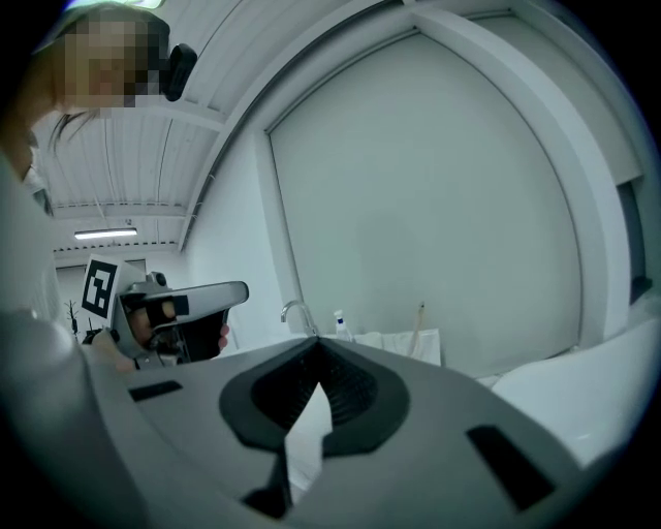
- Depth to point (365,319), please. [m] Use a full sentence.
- The depth of point (365,319) is 0.750 m.
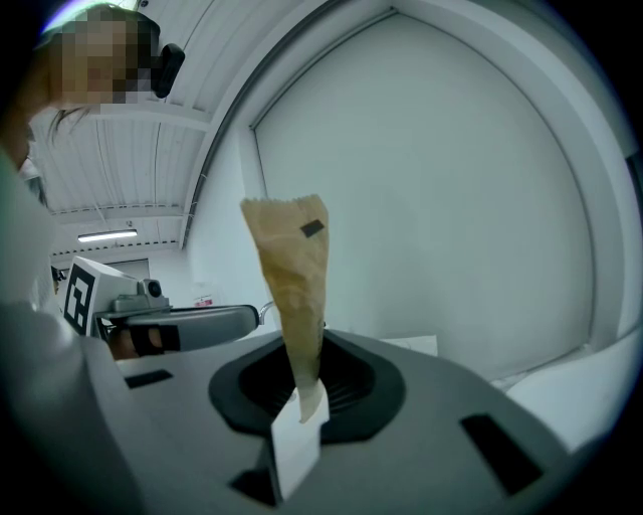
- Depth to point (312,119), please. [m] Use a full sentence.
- The depth of point (312,119) is 0.687 m.
